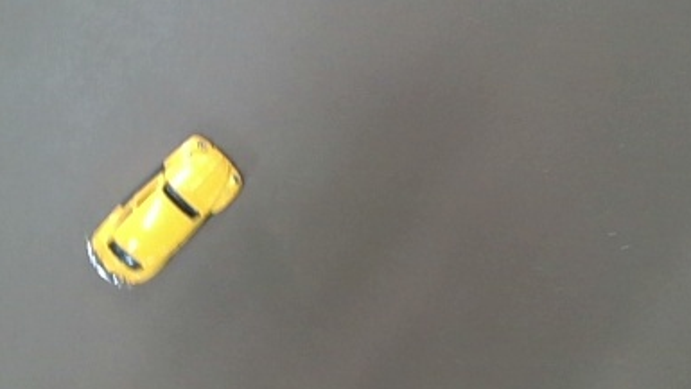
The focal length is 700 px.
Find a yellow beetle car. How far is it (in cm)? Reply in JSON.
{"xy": [198, 181], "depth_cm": 43.6}
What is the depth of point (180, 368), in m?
0.486
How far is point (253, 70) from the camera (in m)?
0.454
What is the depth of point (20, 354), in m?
0.466
